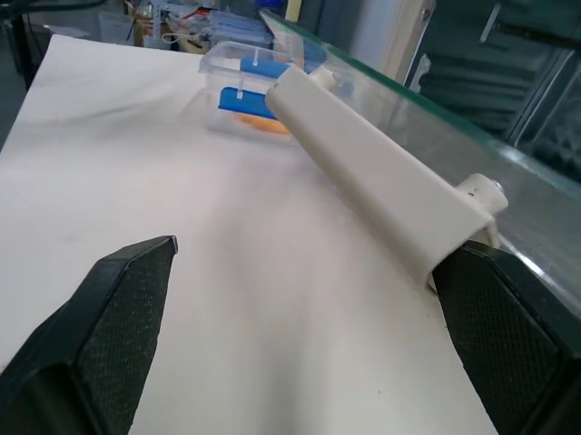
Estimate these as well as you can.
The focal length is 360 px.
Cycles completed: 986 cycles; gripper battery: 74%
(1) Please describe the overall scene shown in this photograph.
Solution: Two dark, textured gripper fingers extend over a white work surface, with a long white object near the right-hand finger. A clear plastic container with blue latches sits farther back, beside a transparent panel that runs along the right side. Various indistinct items are visible in the background.
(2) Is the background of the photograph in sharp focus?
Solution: No, the background appears soft and somewhat blurred.
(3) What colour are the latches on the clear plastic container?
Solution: The latches are blue.
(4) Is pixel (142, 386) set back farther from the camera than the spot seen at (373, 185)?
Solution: No
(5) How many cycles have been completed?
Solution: 986 cycles
